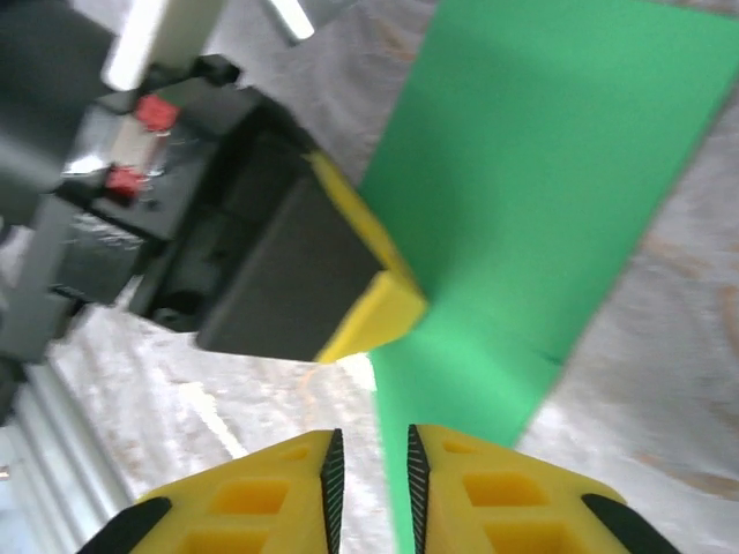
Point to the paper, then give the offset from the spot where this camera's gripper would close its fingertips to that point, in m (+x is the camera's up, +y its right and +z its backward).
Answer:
[543,173], offset (0.068, 0.053, -0.047)

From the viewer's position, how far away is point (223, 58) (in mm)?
150

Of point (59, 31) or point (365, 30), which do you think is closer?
point (59, 31)

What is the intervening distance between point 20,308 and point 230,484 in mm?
59

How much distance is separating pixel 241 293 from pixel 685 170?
123 mm

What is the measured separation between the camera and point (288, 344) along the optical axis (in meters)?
0.128

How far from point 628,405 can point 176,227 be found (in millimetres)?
126

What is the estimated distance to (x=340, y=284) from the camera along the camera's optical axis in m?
0.122

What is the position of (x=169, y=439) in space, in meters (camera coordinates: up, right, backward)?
(-0.083, -0.103, -0.229)

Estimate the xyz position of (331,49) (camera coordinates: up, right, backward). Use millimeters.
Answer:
(94, -16, -184)

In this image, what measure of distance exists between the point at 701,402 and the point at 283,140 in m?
0.131

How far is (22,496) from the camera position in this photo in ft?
1.001

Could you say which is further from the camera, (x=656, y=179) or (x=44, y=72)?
(x=656, y=179)

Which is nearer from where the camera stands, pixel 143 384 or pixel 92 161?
pixel 92 161

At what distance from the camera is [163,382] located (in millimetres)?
233

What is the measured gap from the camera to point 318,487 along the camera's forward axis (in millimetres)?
67

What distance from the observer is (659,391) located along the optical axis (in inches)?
4.80

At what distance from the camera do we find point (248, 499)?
0.072 metres
